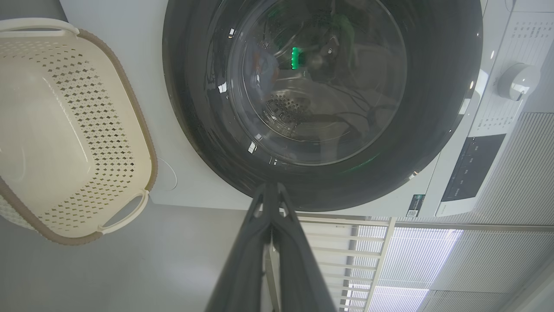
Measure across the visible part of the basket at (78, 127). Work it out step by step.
Actual size ≈ 30.3 cm
Endpoints: (78, 30), (78, 244)
Apparent size = 244 - 30 = 214 px
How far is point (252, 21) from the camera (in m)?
0.332
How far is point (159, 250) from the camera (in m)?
0.614
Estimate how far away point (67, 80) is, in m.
0.356
